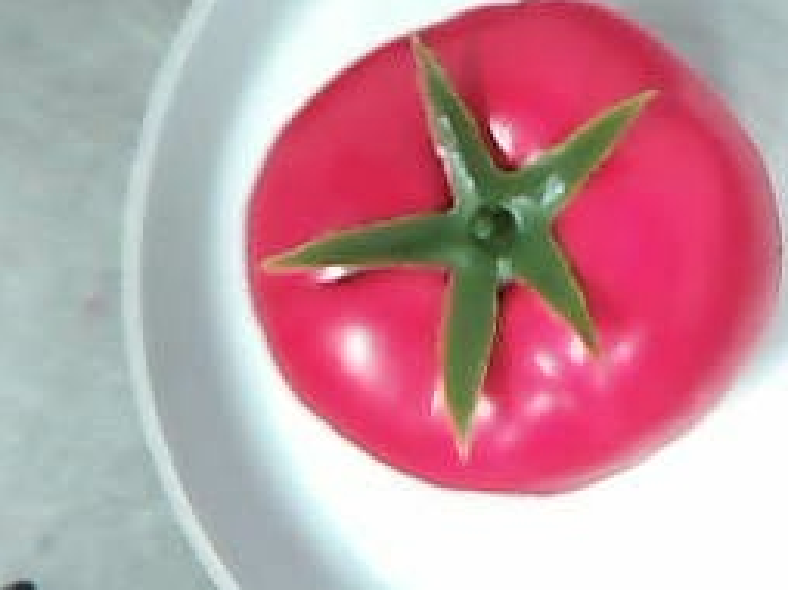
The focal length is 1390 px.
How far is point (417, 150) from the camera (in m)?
0.200
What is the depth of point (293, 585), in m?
0.258
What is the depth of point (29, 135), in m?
0.296
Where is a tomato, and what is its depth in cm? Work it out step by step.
Pixel: (516, 228)
Endpoints: (335, 427), (691, 72)
Size in pixels = √((691 - 335)² + (427 - 72)²) = 503 px
True size ≈ 7.4 cm
Distance from the camera = focal length · true size / size in pixels = 1390 · 7.4 / 503 = 20.4 cm
